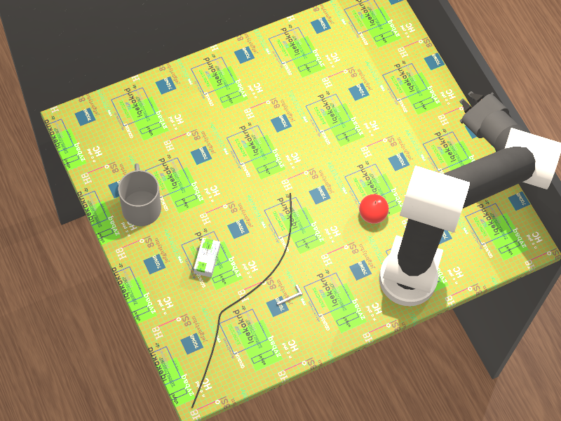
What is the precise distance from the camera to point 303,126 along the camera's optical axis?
310.8cm

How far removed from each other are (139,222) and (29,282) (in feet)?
3.420

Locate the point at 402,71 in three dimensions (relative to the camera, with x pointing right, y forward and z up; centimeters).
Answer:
(30.0, 318.3, 34.1)

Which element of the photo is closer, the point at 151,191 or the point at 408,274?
the point at 408,274

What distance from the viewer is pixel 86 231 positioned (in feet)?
13.017

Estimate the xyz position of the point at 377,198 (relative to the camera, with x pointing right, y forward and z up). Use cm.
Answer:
(22.3, 296.5, 2.7)

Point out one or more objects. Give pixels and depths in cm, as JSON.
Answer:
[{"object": "box", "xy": [207, 257], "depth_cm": 292.2}]

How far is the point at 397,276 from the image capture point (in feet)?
9.292

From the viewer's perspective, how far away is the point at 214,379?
283.3cm

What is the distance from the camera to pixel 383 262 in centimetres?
293.2

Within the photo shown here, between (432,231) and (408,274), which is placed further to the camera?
(408,274)

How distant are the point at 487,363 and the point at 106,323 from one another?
113.4 centimetres

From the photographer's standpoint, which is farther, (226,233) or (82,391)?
(82,391)

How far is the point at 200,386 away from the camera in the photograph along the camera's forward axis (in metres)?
2.821

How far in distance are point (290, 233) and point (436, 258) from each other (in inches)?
14.25

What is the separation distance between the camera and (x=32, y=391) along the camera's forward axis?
3.748m

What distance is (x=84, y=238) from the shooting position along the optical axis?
12.984 feet

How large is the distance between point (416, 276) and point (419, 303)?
115 mm
